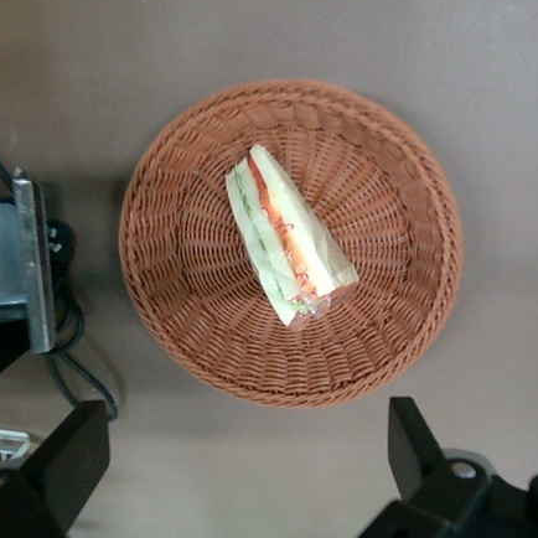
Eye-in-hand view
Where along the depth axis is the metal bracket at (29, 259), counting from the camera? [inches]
roughly 15.6in
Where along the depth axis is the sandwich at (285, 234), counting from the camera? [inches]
roughly 14.2in
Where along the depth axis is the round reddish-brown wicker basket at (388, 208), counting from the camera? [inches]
roughly 17.1in
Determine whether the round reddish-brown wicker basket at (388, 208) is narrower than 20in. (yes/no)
yes
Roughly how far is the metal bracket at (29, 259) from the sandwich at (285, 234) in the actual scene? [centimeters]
roughly 21.8cm
